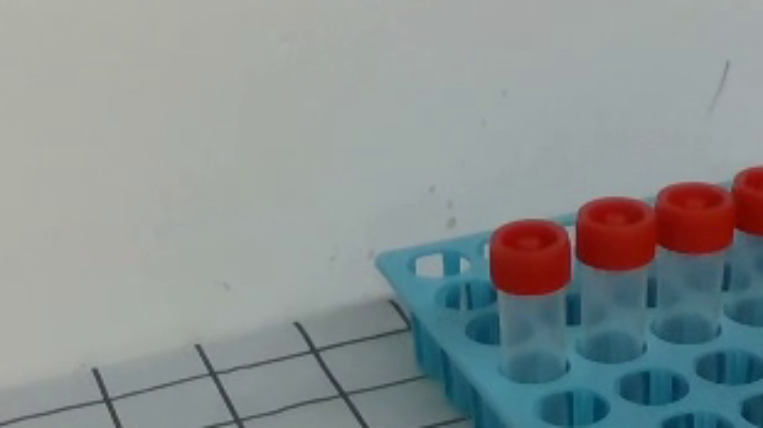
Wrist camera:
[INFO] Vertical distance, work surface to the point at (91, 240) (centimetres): 5.8
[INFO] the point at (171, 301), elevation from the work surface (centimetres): 2.2
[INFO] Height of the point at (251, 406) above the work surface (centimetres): 0.0
